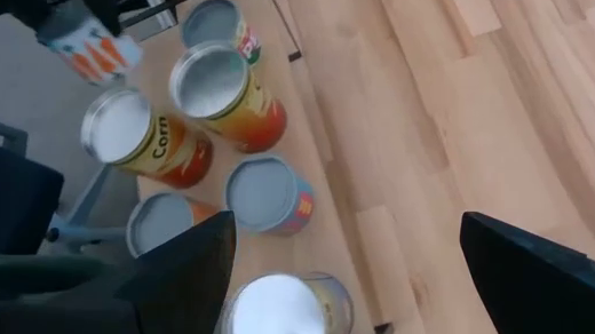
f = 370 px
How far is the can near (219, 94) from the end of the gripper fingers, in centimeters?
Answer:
Around 21.2 centimeters.
